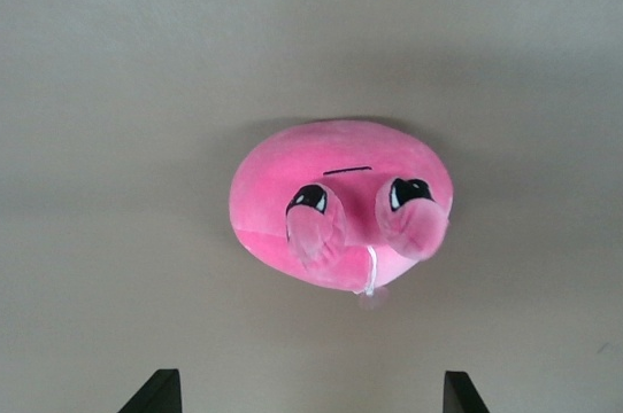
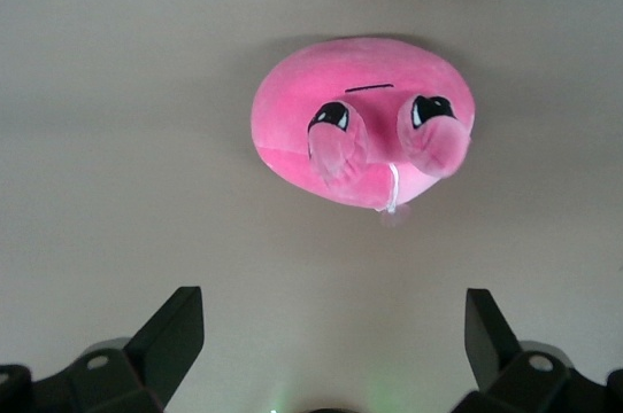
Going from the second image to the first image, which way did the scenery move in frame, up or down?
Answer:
Down.
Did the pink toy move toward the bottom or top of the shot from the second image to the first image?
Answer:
Bottom.
